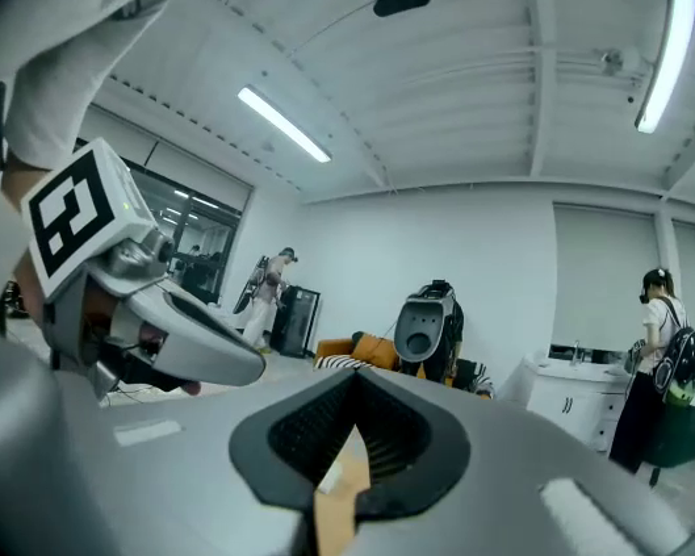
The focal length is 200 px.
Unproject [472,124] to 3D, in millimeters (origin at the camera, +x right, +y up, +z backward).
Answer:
(1155, 1438, -1361)

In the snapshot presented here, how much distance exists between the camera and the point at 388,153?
215.1cm

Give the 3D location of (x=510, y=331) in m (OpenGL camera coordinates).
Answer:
(1.563, -0.536, -1.547)

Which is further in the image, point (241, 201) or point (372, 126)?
point (241, 201)

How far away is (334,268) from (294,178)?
1.821 meters

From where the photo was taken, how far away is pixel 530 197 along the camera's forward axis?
1580 millimetres

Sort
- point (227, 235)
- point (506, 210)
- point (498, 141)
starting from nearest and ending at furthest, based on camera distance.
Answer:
1. point (498, 141)
2. point (506, 210)
3. point (227, 235)

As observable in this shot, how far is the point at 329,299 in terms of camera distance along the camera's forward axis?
114.55 inches

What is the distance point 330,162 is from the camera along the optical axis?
260.8cm

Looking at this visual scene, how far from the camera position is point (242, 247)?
9.976 ft

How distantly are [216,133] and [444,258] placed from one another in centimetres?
361.6

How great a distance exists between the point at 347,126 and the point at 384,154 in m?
0.601

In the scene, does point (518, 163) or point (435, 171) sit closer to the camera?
point (518, 163)

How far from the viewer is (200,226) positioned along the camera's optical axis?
8.903 feet

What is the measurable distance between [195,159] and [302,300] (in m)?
2.805

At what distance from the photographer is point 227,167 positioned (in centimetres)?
265.0

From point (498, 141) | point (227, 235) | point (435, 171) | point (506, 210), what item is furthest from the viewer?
point (227, 235)

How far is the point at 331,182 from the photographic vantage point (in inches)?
123.46

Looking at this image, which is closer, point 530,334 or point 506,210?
point 530,334

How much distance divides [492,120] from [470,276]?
1554 millimetres

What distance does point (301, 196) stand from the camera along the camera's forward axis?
12.106ft

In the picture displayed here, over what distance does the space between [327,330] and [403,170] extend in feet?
8.121

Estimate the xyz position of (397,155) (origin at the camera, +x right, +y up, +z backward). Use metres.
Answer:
(0.603, 1.503, -2.149)
